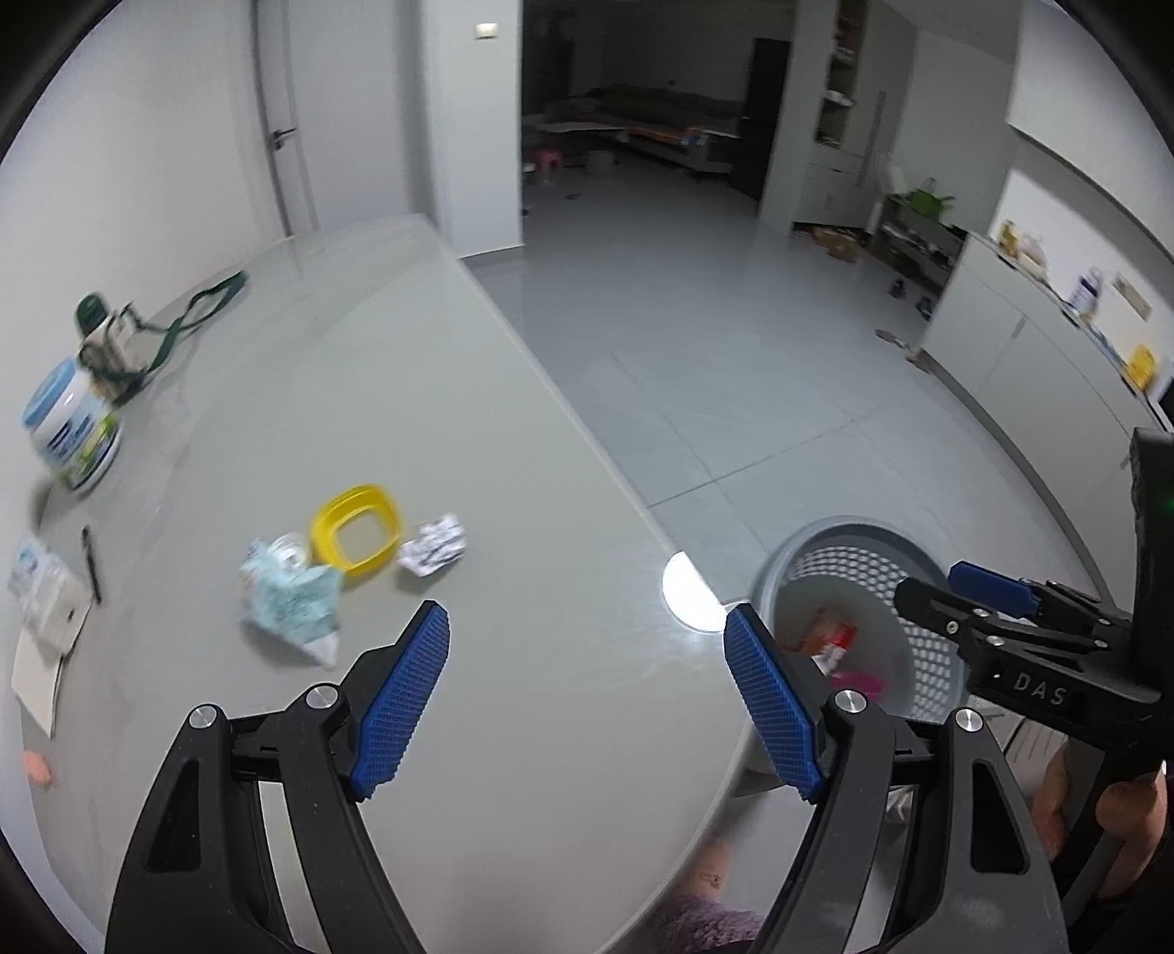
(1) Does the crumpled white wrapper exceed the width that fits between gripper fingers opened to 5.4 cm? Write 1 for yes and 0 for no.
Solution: 0
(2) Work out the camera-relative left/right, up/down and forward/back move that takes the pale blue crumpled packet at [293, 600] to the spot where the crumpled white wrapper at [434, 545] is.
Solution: Right: 9 cm; up: 3 cm; forward: 6 cm.
